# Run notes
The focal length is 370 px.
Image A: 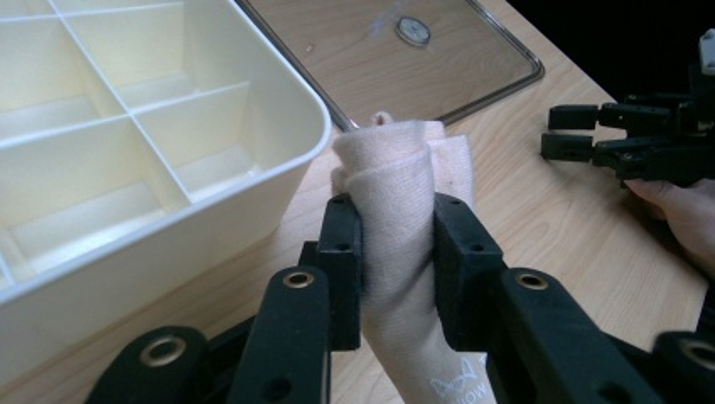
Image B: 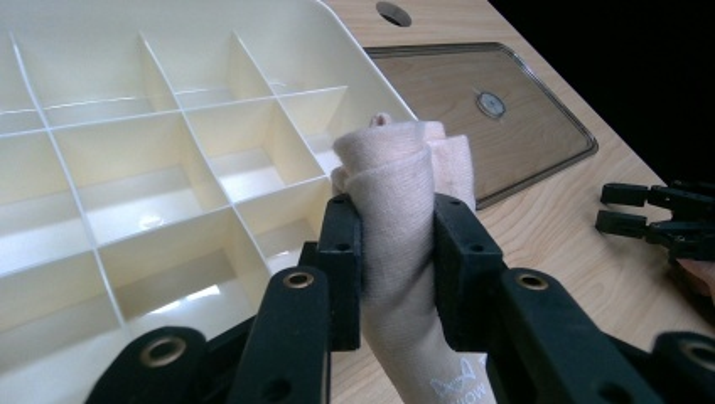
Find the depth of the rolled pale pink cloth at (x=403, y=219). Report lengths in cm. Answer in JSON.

{"value_cm": 8.9}

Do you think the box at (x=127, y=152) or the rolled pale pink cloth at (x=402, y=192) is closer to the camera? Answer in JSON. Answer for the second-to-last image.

{"value": "rolled pale pink cloth"}

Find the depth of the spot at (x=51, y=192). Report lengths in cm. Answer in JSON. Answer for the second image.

{"value_cm": 19.0}

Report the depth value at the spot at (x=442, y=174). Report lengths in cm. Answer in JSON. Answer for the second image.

{"value_cm": 10.9}

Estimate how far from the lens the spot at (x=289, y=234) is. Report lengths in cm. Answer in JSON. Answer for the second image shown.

{"value_cm": 23.3}

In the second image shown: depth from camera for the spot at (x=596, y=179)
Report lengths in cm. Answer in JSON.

{"value_cm": 43.4}

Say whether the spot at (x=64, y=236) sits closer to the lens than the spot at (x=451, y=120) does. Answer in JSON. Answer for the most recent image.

{"value": true}

